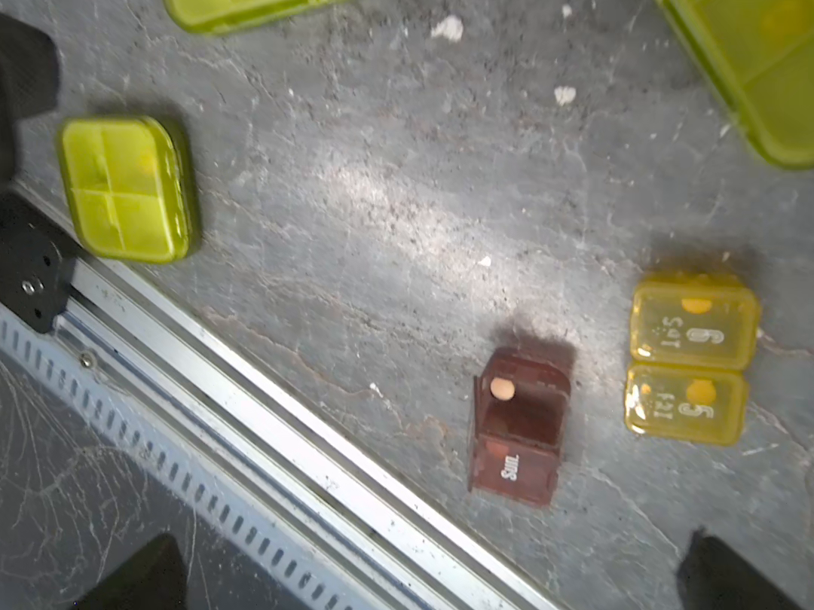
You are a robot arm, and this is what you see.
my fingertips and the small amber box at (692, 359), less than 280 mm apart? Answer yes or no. Yes.
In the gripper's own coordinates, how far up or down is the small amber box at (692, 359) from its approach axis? 22 mm down.
